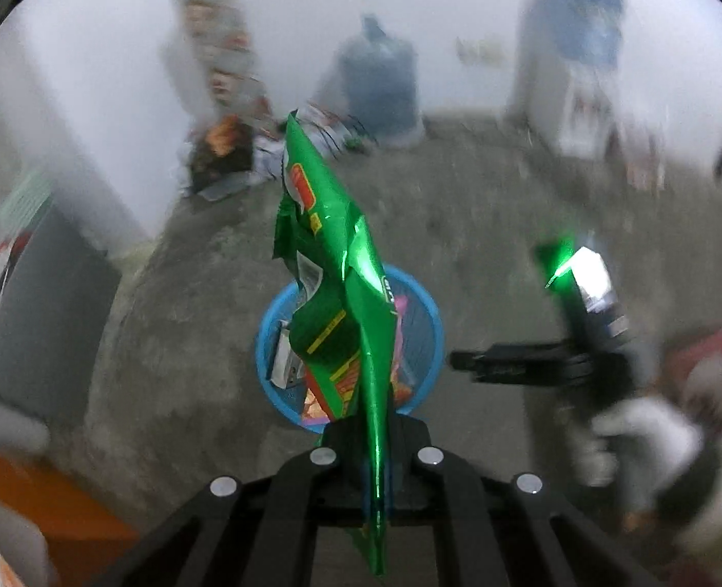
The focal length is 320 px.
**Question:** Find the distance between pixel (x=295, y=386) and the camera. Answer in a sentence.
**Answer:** Measured from the camera, pixel (x=295, y=386) is 38.5 cm away.

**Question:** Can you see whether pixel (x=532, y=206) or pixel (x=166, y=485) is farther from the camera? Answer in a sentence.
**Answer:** In terms of distance to the camera, between pixel (x=532, y=206) and pixel (x=166, y=485) the larger belongs to pixel (x=532, y=206).

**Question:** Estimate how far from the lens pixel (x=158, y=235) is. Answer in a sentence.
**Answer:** The range from the camera to pixel (x=158, y=235) is 93.9 cm.

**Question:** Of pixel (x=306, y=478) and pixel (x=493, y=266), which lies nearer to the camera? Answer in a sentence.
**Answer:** Comparing how far pixel (x=306, y=478) and pixel (x=493, y=266) are from the camera, the nearer is pixel (x=306, y=478).

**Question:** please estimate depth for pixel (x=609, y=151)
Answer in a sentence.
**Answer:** The photo places pixel (x=609, y=151) at a depth of 91.0 cm.

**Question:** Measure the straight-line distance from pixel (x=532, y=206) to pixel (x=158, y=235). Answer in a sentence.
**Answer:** Going straight from pixel (x=532, y=206) to pixel (x=158, y=235) covers 121.4 cm.

